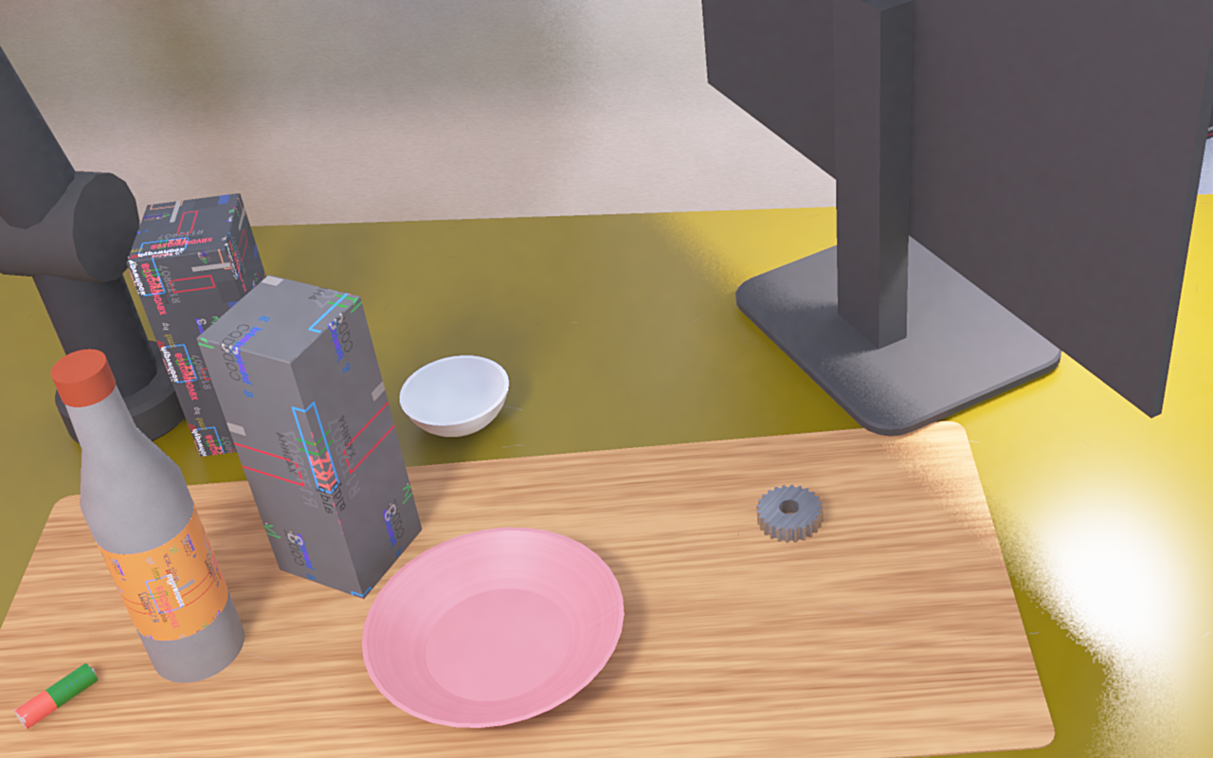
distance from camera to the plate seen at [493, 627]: 36.1 in
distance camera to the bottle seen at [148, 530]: 33.0 in
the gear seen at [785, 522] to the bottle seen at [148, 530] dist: 15.6 in
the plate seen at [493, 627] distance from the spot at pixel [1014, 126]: 17.5 in
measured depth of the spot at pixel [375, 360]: 35.7 in
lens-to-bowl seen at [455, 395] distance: 43.6 in
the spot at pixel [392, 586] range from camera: 36.5 in
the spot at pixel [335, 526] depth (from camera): 36.0 in
